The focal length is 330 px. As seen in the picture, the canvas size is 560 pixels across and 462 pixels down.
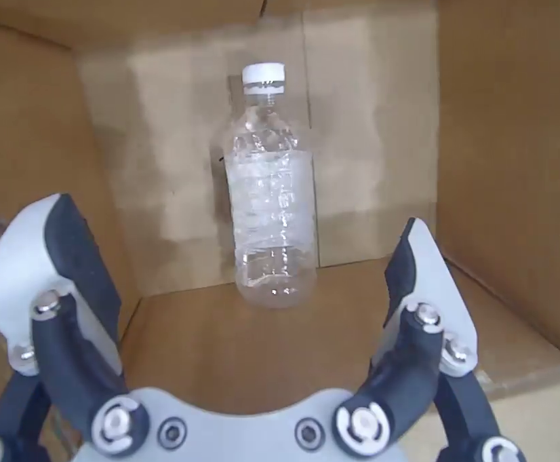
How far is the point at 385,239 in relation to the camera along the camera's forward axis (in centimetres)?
31.7

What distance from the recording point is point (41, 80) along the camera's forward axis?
172mm

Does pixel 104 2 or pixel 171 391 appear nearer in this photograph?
pixel 104 2

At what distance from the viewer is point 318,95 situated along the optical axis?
0.263m

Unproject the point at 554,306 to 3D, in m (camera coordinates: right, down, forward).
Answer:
(0.166, 0.045, 0.208)

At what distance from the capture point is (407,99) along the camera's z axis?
10.84 inches

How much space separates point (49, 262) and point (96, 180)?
183 millimetres

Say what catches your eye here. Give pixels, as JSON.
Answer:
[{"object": "clear bottle", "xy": [272, 197]}]

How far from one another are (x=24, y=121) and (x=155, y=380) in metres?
0.175

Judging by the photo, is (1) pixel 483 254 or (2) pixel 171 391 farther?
(1) pixel 483 254

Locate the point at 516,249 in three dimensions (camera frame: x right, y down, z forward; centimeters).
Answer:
(15.8, 1.3, 23.0)

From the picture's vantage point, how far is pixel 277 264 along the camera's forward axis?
258 mm

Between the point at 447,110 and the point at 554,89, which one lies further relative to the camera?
the point at 447,110

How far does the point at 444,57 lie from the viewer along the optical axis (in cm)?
25.9

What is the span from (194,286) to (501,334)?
0.783 feet

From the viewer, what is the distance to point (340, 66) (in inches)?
10.15

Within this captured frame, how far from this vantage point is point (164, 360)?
22.6cm

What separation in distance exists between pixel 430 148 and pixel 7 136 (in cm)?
30.8
